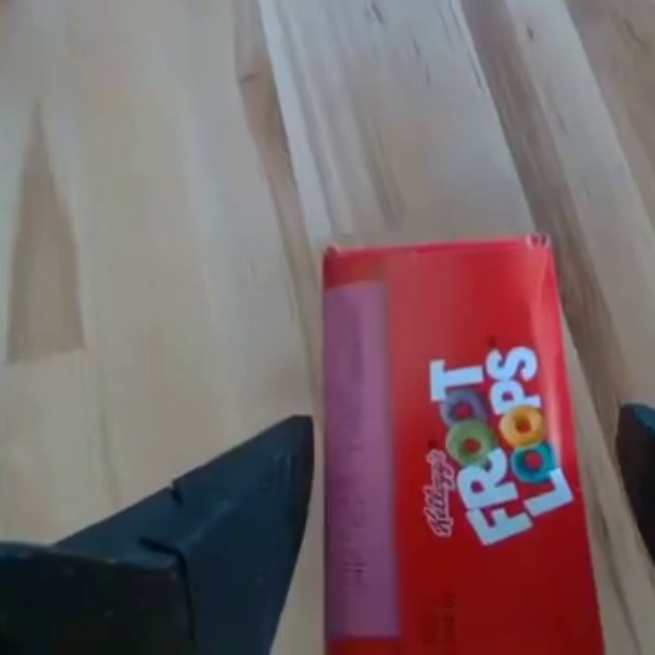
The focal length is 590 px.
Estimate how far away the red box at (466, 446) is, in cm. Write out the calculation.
Real size ≈ 4.0 cm
Edge pixels: (324, 448), (573, 445)
Size in the image = √((573 − 324)² + (448 − 445)²) = 249 px
Depth = focal length × real size / size in the image = 590 × 4.0 / 249 = 9.5 cm
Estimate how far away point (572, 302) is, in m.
0.225
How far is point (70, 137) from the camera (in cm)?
25.5
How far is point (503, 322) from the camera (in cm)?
9.7
